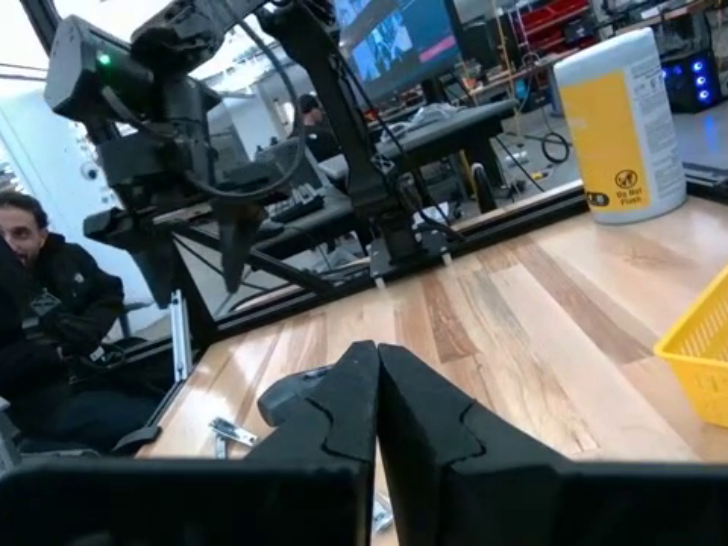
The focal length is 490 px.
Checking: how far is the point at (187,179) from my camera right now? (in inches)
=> Roughly 15.5 in from the viewpoint.
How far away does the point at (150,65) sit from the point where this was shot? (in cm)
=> Its depth is about 41.6 cm.
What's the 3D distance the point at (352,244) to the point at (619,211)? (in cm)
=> roughly 65.5 cm
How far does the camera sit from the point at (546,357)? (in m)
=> 0.445 m from the camera.
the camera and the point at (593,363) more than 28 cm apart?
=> Yep
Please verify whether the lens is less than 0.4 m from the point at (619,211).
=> Nope
